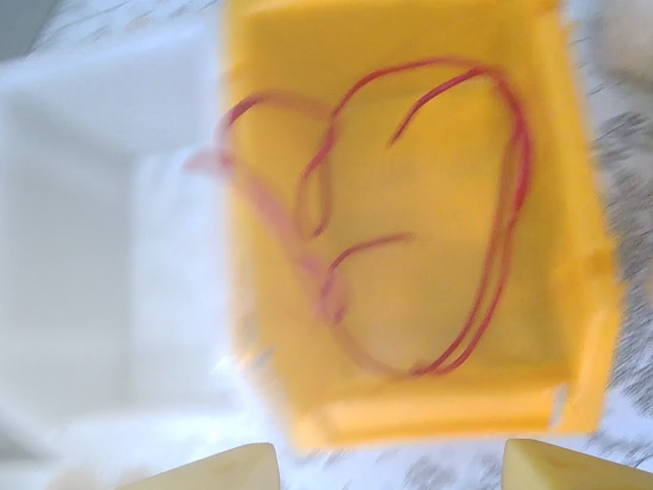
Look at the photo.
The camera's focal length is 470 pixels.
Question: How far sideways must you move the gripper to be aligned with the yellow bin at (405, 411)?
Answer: right 0.7 centimetres

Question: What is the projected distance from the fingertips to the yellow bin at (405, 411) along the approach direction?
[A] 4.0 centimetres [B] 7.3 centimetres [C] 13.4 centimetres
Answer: B

